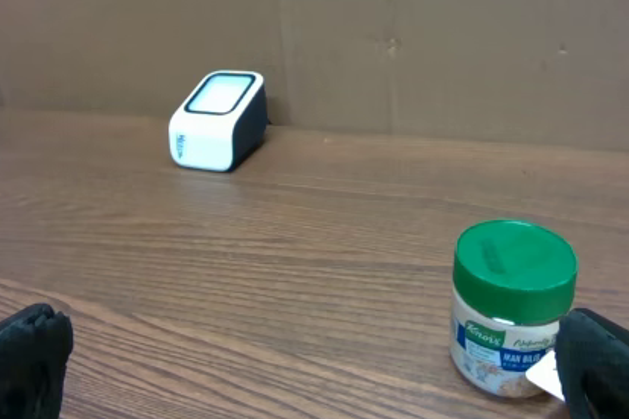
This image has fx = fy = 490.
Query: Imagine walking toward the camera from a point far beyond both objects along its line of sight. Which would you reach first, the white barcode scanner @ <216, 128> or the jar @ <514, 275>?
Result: the white barcode scanner
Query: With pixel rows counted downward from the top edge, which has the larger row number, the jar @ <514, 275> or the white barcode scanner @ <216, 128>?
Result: the jar
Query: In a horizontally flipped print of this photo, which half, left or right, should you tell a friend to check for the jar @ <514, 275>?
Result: left
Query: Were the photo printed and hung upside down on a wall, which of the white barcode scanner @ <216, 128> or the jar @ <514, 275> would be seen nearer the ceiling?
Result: the jar
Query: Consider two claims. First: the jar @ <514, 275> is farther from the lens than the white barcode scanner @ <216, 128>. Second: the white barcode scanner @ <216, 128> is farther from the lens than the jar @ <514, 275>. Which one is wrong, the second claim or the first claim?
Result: the first claim
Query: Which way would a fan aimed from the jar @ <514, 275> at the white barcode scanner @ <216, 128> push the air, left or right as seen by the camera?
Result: left
